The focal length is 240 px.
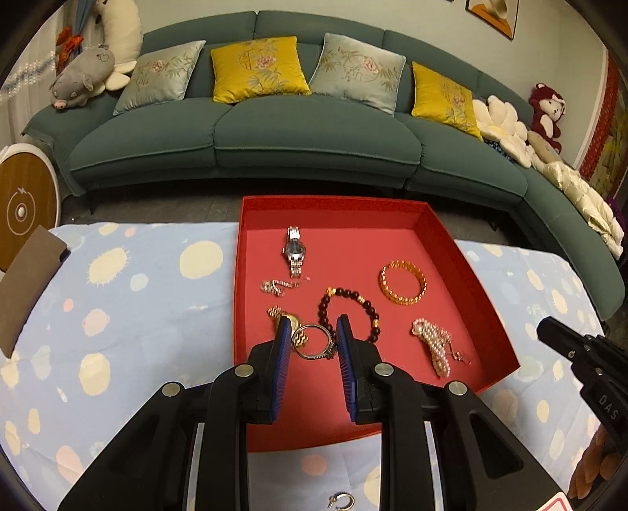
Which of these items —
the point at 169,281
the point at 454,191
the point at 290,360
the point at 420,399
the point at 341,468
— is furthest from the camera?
the point at 454,191

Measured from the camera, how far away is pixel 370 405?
0.209 ft

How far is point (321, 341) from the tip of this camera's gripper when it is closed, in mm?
86

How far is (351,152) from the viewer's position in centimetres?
70.5

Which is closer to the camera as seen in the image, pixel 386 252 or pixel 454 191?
pixel 386 252

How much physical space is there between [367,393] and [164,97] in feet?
3.98

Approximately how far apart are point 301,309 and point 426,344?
12.9 centimetres

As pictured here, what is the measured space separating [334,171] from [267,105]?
35.3cm

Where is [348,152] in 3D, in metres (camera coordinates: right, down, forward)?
(0.103, -0.350, 0.703)

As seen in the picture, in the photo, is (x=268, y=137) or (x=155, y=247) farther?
(x=268, y=137)

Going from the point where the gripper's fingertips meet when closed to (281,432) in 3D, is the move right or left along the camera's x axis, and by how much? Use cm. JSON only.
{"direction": "left", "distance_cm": 2.5}

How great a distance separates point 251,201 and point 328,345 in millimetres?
171

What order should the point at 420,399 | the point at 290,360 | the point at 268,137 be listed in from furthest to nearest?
the point at 268,137 > the point at 290,360 > the point at 420,399

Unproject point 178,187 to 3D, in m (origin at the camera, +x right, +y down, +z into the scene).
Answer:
(-0.648, -0.361, 0.982)

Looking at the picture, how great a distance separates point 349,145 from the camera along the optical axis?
2.278ft

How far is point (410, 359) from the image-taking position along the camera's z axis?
204 mm

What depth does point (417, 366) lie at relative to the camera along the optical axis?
0.655 feet

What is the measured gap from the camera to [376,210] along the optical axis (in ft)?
0.97

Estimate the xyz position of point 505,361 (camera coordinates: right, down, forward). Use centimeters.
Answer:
(18.5, 9.5, 16.8)

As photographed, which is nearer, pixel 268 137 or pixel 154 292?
pixel 154 292

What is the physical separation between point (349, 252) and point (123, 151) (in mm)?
847

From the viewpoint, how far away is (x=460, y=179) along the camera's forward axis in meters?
0.77

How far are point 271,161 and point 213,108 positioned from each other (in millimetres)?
343

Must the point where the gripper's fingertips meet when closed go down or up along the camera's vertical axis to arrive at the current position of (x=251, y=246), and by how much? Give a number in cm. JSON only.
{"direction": "up", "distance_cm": 5.5}

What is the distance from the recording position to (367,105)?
2.979 feet

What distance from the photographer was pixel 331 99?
2.808 feet

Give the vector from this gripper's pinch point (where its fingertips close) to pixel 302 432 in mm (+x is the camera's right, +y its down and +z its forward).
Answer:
(-10, 94, 23)
